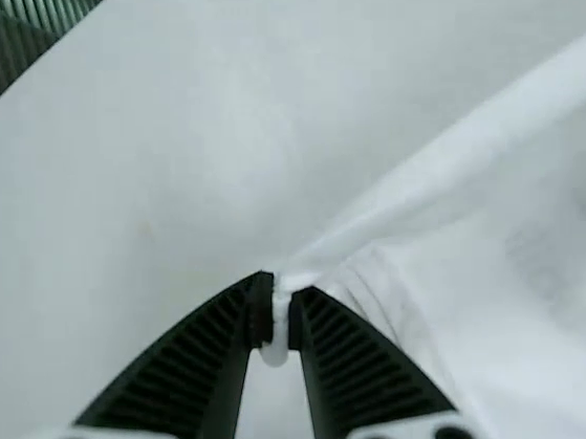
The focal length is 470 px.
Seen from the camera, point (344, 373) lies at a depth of 0.095 meters.
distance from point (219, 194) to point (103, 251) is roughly 0.097 meters
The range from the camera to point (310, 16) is 0.259 meters.
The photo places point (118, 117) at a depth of 0.317 meters.
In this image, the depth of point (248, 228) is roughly 0.268 meters.
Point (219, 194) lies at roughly 0.278 meters from the camera.
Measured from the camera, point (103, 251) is 0.316 meters away.
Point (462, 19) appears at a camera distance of 0.223 meters.
